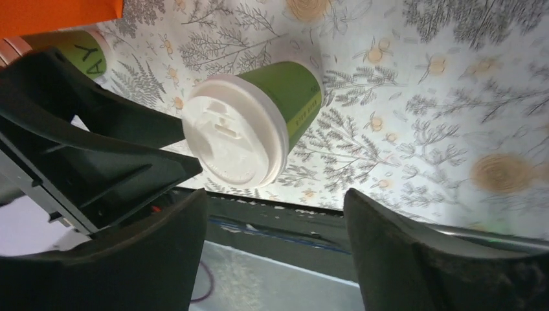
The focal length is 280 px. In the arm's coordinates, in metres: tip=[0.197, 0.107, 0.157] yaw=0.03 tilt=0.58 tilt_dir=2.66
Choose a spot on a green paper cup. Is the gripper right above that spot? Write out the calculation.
Green paper cup: pixel (250, 110)
Where the gripper would land: (359, 97)
Error right in the image ≈ -0.040 m
Error up in the image ≈ 0.024 m (as if seen from straight overhead; perspective puts the point's pixel below the landing spot)
Image right, in the arm's axes = (cos(yaw), sin(yaw)) = (cos(0.03), sin(0.03)) = (1.000, 0.030)
Image up, in the arm's axes = (-sin(yaw), cos(yaw)) = (-0.030, 1.000)
Move = error right × image right + error up × image up = -0.040 × (1.000, 0.030) + 0.024 × (-0.030, 1.000) = (-0.041, 0.023) m
New position = tip + move = (0.197, 0.107) + (-0.041, 0.023) = (0.156, 0.130) m
Distance to move = √((-0.041)² + 0.023²) = 0.047 m
Lined up (within 0.02 m)? 0.047 ≥ 0.02, so no
